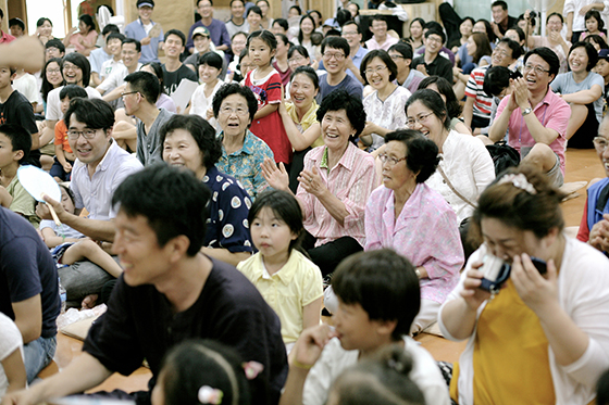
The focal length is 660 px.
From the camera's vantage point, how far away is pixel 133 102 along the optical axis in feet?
14.2

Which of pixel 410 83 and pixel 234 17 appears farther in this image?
pixel 234 17

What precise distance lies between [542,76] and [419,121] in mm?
1374

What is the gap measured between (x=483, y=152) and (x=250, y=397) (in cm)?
249

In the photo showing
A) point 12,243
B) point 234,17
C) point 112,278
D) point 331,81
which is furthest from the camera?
point 234,17

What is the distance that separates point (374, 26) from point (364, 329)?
283 inches

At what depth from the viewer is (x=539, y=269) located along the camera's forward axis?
1.65 m

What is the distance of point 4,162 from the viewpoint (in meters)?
4.01

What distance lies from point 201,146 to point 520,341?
1.81m

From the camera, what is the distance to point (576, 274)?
66.7 inches

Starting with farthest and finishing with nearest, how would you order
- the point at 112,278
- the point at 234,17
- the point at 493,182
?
the point at 234,17, the point at 112,278, the point at 493,182

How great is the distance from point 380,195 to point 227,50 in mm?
7383

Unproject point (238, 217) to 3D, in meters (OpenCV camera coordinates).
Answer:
(-0.30, 0.07, 3.06)

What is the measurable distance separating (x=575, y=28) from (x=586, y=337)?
29.8ft

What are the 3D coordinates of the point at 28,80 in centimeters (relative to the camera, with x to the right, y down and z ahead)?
(-290, -128, 698)

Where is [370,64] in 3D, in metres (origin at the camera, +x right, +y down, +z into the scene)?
(0.50, -1.04, 4.97)

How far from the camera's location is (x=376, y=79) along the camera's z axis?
16.3ft

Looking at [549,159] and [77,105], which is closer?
[77,105]

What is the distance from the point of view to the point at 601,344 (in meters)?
1.65

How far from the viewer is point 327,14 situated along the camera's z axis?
13.6 metres

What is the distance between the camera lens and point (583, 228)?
2504mm

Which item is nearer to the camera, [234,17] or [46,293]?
[46,293]

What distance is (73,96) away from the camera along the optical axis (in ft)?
17.8
